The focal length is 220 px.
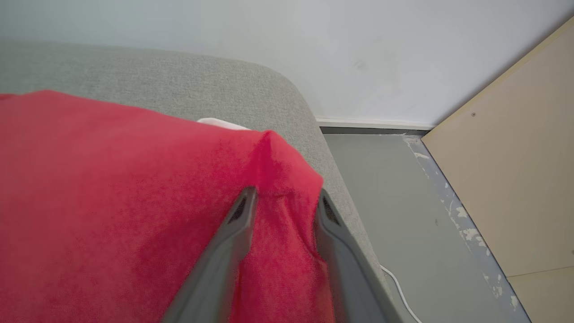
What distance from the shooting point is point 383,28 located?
1.434 feet

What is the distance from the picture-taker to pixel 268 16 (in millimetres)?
374

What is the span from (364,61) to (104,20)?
1.593 feet

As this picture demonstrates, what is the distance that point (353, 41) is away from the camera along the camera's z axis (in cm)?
44.8

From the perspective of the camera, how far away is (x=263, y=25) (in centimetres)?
38.4

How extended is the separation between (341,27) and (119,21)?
1.241 feet

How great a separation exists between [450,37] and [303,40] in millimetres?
348

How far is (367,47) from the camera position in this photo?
46.5cm

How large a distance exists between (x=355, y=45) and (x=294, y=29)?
14.1 centimetres

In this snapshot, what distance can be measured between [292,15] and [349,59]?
16.5 cm

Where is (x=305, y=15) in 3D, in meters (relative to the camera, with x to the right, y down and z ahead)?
(0.033, -0.290, 0.386)

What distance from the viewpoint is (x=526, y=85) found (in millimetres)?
548

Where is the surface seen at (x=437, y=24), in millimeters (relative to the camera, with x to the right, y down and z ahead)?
(321, -327, 451)

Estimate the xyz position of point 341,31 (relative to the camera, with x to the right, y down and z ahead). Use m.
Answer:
(0.106, -0.289, 0.425)

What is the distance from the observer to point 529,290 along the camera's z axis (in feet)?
1.777

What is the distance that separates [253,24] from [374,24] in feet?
0.784

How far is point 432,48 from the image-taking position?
0.501 metres

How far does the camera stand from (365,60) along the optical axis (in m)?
0.492
